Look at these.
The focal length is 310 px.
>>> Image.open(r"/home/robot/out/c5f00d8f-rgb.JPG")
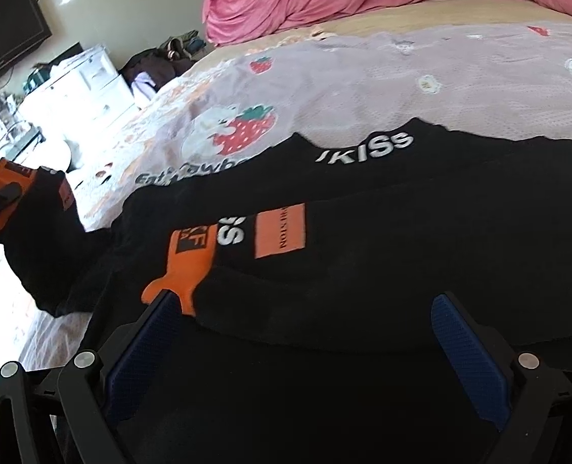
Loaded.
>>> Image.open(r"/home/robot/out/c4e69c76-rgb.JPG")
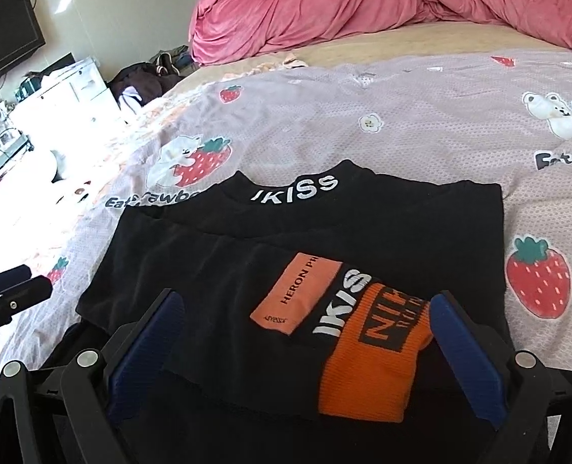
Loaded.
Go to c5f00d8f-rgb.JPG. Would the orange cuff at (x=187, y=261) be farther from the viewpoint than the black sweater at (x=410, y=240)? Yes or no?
Yes.
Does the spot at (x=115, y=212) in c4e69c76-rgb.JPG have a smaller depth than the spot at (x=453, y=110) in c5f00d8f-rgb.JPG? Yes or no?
No.
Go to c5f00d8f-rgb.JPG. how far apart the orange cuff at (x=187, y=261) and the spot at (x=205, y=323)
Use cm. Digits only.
6.8
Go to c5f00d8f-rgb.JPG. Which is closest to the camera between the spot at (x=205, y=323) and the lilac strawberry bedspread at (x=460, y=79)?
spot at (x=205, y=323)
